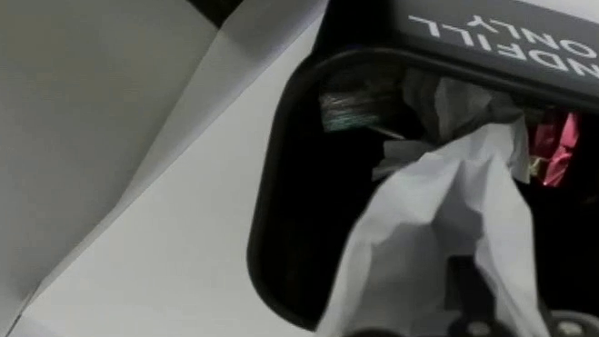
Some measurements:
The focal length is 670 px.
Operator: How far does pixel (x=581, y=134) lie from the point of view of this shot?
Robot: 15.4 inches.
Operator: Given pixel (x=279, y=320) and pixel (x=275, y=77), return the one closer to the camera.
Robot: Pixel (x=275, y=77).
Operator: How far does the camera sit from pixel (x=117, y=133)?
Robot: 29.3 inches.
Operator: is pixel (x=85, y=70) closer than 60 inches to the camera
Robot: Yes.
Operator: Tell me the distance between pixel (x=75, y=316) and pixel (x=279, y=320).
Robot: 6.2 inches.
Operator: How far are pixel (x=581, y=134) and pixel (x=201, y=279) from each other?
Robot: 11.1 inches.
